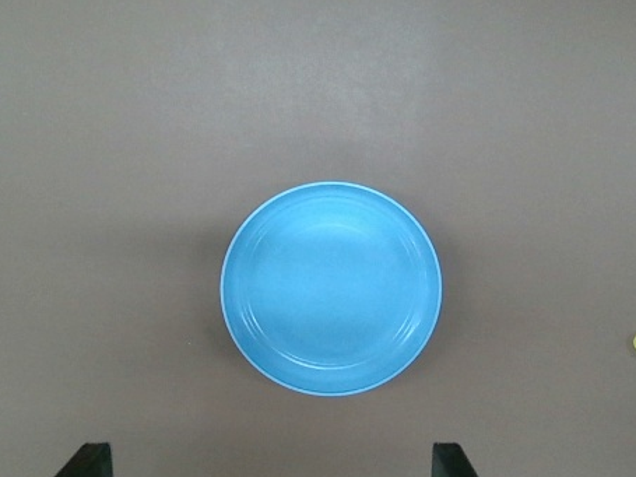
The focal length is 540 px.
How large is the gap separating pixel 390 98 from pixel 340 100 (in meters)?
0.04

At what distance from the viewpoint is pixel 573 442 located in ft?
1.76

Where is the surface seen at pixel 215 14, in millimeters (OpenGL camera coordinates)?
(-88, 191, -464)

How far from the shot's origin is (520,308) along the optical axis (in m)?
0.52

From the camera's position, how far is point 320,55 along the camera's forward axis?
472 mm

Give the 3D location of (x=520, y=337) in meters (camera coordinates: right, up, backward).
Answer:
(0.194, -0.095, -0.520)

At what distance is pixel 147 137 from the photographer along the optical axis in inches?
18.96

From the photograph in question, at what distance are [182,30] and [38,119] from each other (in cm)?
15.2

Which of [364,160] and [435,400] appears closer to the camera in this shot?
[364,160]

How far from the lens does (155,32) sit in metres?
0.47

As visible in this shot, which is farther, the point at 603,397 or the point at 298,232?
the point at 603,397

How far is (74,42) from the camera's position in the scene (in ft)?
1.53

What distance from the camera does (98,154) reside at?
19.04 inches

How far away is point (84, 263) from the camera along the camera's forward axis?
1.642 feet

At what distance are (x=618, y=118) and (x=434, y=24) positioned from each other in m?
0.18

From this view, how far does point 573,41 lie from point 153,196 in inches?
15.53

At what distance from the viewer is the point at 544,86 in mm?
479

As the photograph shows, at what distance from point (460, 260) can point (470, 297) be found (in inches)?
1.45

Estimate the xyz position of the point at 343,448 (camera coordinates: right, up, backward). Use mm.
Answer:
(25, -209, -535)

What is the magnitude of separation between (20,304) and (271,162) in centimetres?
27.5
